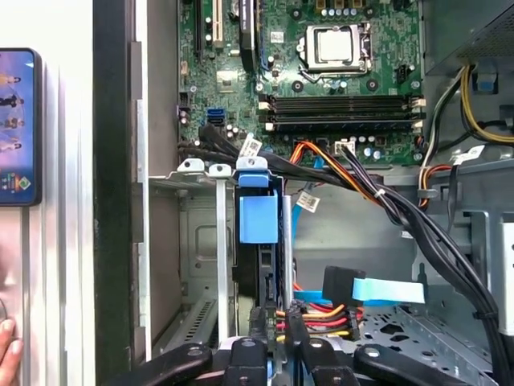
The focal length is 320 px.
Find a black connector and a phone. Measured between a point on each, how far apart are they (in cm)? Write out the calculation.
Black connector: at (344, 284), depth: about 12.4 cm
Phone: at (15, 129), depth: about 32.9 cm
Difference across the image: about 30.6 cm
Depth difference = 32.9 - 12.4 = 20.5 cm
Distance = sqrt(difference across the image^2 + depth difference^2) = sqrt(30.6^2 + 20.5^2) = 36.8 cm
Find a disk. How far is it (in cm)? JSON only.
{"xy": [257, 211], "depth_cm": 17.7}
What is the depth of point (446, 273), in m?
0.208
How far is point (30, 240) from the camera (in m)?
0.341
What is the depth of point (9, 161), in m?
0.328
